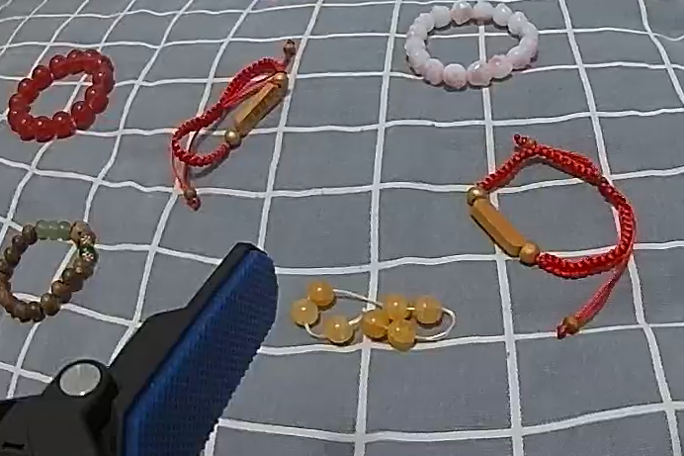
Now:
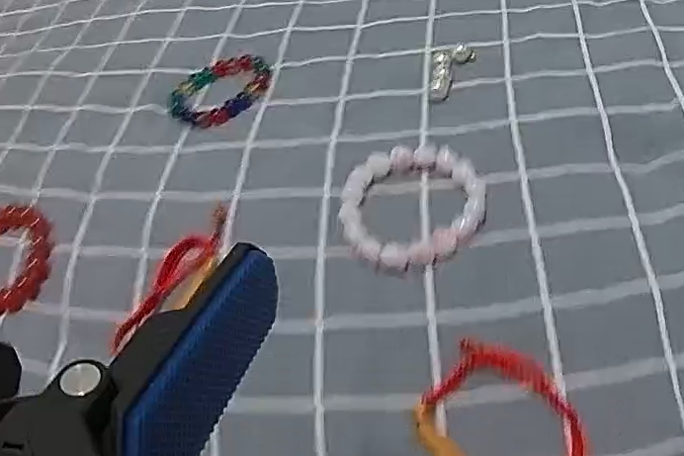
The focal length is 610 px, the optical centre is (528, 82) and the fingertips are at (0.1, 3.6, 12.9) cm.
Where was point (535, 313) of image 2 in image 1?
[583, 118]
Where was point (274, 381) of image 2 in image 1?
[332, 176]
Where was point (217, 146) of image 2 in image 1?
[287, 7]
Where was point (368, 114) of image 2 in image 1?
out of view
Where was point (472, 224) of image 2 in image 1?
[526, 55]
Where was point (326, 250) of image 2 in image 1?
[391, 73]
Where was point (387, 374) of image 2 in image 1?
[443, 169]
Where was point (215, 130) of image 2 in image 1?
out of view
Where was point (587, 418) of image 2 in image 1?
[634, 204]
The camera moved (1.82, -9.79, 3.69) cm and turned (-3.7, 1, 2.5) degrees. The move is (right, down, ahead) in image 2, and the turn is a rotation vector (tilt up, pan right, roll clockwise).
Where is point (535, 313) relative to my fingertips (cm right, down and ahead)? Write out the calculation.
Same point in image 1: (583, 118)
Lens distortion: small
Corrected for the turn = (583, 118) rotated by (3.7, -1, -2.5) degrees = (573, 76)
Disparity in y = 76 − 313 = -237 px
Pixels from centre = 76 − 82 = -6 px
Depth = (focal length × move down − pixels from centre × move ahead) ÷ disparity = (610 × (-9.79) − (-6) × 3.69) ÷ (-237) = (-5971.9 − (-22.14)) ÷ (-237) = -5949.76 ÷ (-237) = 25.1 cm
Right of the camera ≈ 0.3 cm
Down from the camera ≈ 10.0 cm
From the fingertips = (right, down, depth) − fingertips = (0.3, 10.0, 25.1) − (0.1, 3.6, 12.9) = (0.2, 6.4, 12.2) cm
Is that point where the fingertips would close? no
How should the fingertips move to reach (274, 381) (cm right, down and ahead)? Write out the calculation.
Same point in image 1: (332, 176)
Lens distortion: too large to triangulate
Depth ≈ 21.6 cm
Right of the camera ≈ -10.6 cm
Down from the camera ≈ 12.4 cm
From the fingertips = (right, down, depth) − fingertips = (-10.6, 12.4, 21.6) − (0.1, 3.6, 12.9) = (-10.7, 8.8, 8.7) cm
Is that point where the fingertips would close? no
